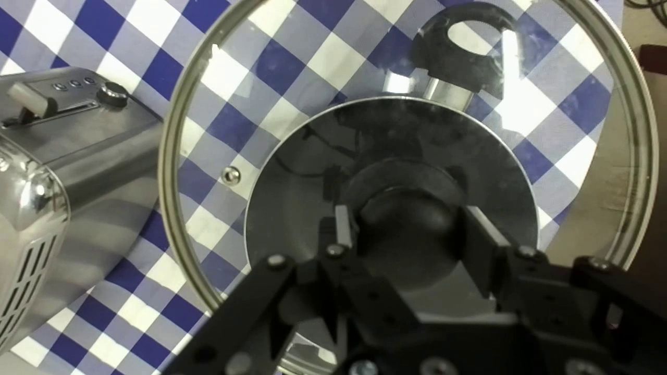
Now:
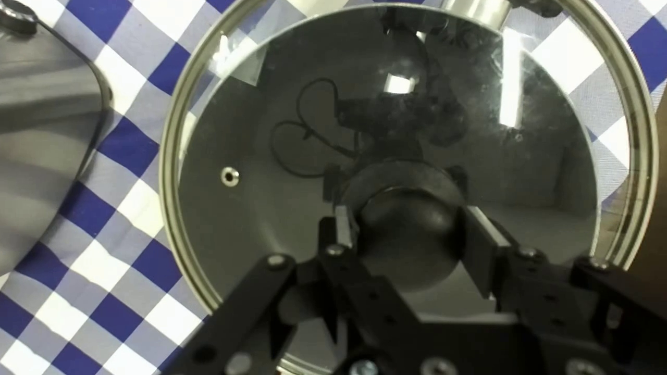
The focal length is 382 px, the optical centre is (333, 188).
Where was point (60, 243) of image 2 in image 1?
[138, 256]
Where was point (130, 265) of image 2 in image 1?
hidden
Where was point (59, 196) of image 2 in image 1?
[140, 222]
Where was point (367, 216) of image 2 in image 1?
moved
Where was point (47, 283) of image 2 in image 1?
[127, 287]
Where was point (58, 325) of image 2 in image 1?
[136, 320]
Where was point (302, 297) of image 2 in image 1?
on the gripper
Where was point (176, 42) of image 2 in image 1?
[227, 102]
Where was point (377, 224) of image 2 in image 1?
moved
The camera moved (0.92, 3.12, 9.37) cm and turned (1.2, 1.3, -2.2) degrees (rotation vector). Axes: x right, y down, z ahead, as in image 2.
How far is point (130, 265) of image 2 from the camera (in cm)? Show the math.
Same point in image 1: hidden, so can't triangulate
Depth by eye ≈ 37.2 cm
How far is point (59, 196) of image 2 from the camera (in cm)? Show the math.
Same point in image 1: (140, 222)
Lens distortion: small
Without the rotation = (140, 222) rotated by (-1.2, -1.3, 2.2) degrees = (127, 223)
Shift in x = 127 - 59 = 68 px
Pixels from centre = 127 - 333 = -206 px
Depth = (focal length * move right - pixels from centre * move ahead) / shift = (382 * 0.92 - (-206) * 9.37) / 68 = (351.44 - (-1930.22)) / 68 = 2281.66 / 68 = 33.6 cm
